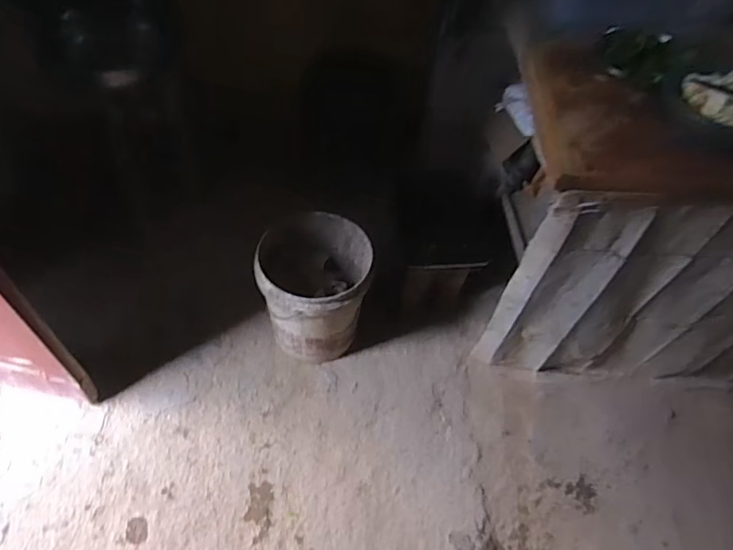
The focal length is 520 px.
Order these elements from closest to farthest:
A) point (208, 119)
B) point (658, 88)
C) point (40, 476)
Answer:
point (658, 88) < point (40, 476) < point (208, 119)

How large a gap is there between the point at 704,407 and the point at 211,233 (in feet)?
5.216

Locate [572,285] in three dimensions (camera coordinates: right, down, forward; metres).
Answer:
(0.447, 0.028, 1.210)

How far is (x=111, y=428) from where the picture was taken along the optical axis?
134.4 centimetres

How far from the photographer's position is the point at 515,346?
1.438m

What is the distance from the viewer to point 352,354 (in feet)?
5.156

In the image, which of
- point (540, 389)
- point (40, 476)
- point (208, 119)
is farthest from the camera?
point (208, 119)

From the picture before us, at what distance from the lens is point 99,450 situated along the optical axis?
1.302m

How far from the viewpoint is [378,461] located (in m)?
1.366

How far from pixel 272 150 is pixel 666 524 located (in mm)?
1639

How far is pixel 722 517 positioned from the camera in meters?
1.400

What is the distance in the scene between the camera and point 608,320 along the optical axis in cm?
135.1

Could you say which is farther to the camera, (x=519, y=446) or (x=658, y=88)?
(x=519, y=446)

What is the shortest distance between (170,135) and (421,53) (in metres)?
0.887

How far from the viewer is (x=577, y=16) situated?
1.246 metres

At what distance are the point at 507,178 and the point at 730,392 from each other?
88.7 cm

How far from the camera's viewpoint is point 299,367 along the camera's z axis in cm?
150.1

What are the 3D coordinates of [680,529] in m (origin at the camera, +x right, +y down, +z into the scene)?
(0.789, 0.650, 1.377)

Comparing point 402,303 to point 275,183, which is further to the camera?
point 275,183

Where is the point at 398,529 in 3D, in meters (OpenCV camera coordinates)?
(0.076, 0.628, 1.259)

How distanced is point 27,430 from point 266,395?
0.650 meters

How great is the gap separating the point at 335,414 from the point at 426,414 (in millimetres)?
256

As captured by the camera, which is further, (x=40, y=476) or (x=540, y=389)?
(x=540, y=389)
